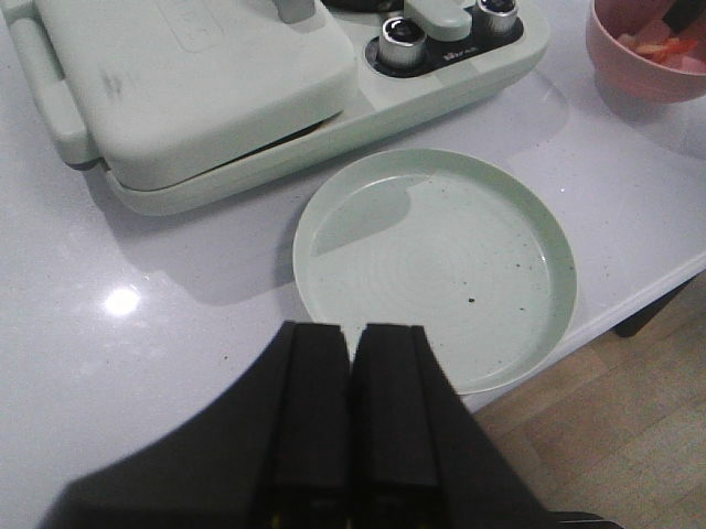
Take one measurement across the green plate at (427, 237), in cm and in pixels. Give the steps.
Real size ~ 18.4 cm
Edges: (305, 209), (571, 317)
Size in pixels = sqrt((571 - 305)**2 + (317 - 209)**2) = 287 px
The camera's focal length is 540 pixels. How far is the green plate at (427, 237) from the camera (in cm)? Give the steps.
Distance from the camera = focal length * real size / size in pixels = 540 * 18.4 / 287 = 34.6 cm
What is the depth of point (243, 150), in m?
0.33
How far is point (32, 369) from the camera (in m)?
0.32
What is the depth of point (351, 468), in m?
0.08
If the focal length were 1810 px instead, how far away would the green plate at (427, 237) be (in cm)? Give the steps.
Distance from the camera = focal length * real size / size in pixels = 1810 * 18.4 / 287 = 116.0 cm
